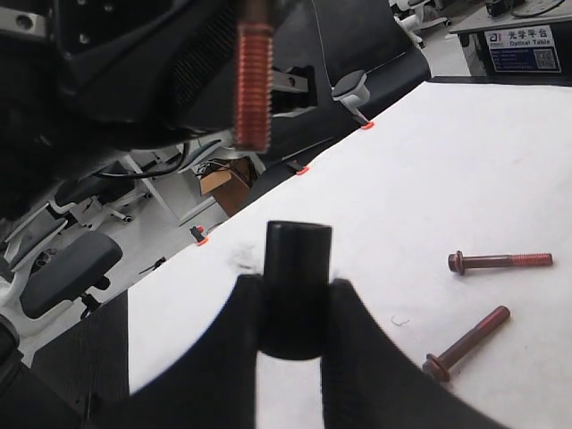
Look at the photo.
<question>Not the length, the width: how wide is the black sleeve? (Unit: inches) Answer in JSON.</question>
<answer>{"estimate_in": 0.6}</answer>
<question>How far is the black sleeve from me, looking through this camera? (Unit: inches) Answer in JSON.</question>
<answer>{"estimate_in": 4.3}</answer>
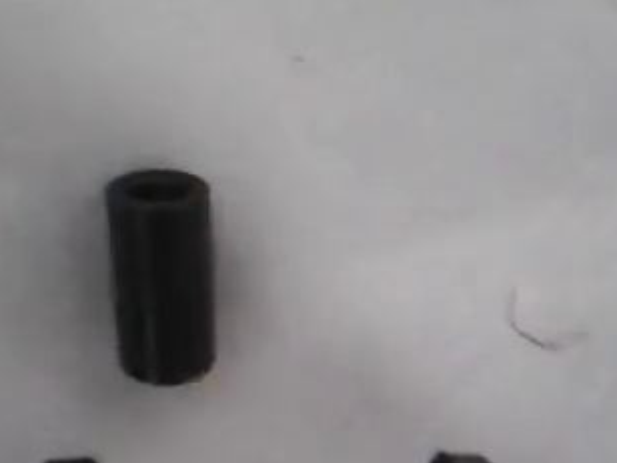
<question>How far is the black sleeve from me, looking through this camera? (Unit: inches) Answer in JSON.</question>
<answer>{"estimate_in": 6.7}</answer>
